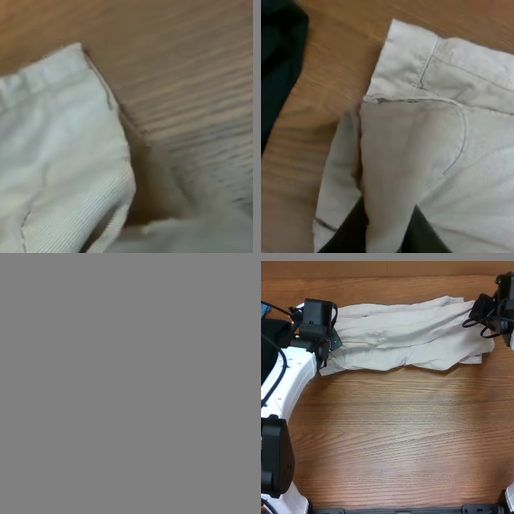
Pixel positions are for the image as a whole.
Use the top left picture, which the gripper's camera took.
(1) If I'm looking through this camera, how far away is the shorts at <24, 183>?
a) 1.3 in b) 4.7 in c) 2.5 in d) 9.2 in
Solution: d)
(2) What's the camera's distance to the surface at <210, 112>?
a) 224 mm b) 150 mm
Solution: a)
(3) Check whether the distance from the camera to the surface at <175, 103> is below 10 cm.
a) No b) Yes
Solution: a)
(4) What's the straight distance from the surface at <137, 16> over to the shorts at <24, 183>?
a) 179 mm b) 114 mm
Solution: b)
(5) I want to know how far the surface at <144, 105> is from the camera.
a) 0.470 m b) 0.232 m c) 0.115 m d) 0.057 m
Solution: b)
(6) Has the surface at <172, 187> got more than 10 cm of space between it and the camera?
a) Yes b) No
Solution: a)
